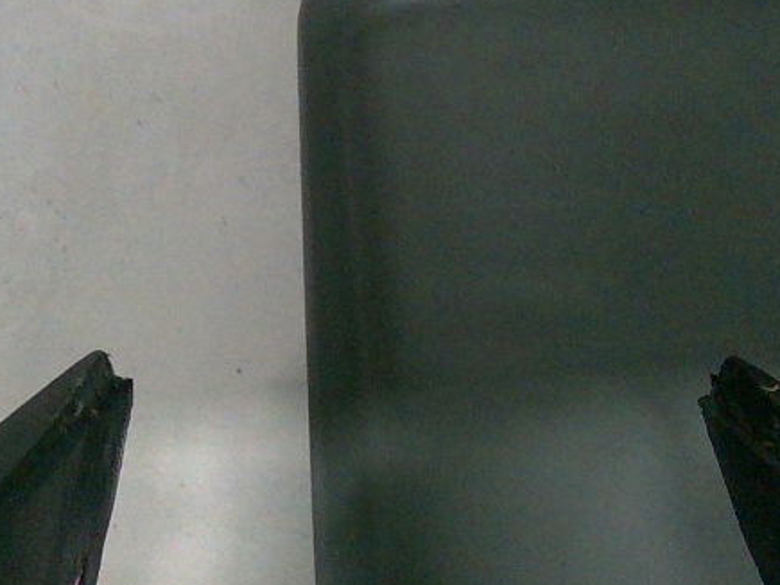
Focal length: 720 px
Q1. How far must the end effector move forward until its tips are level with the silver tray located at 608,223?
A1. 53 mm

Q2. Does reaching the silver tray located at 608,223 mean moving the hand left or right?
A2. right

